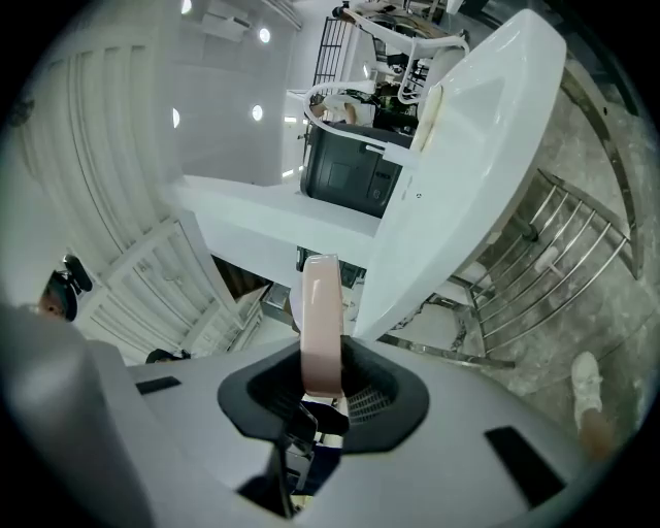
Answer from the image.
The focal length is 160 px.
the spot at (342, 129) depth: 30.5 in.
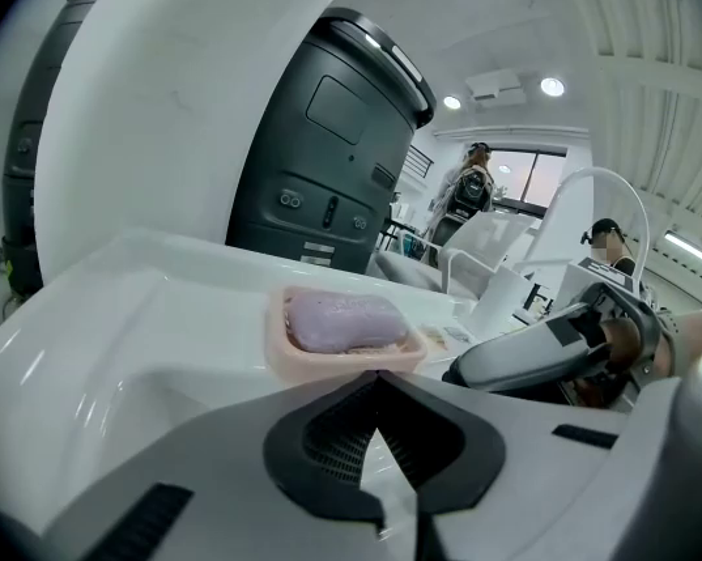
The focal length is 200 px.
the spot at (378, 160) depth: 20.7 in.
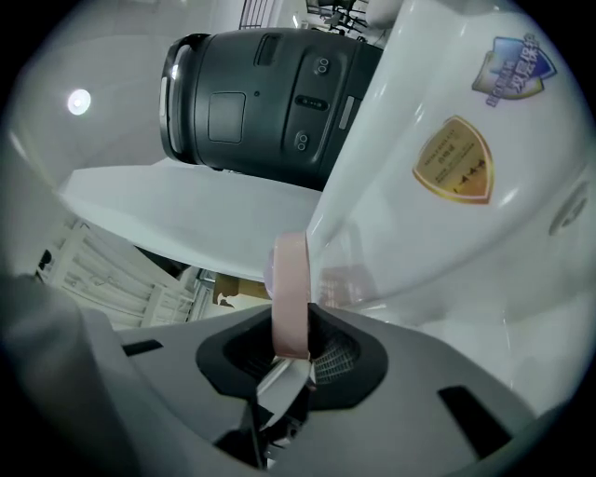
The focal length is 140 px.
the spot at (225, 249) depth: 14.6 in.
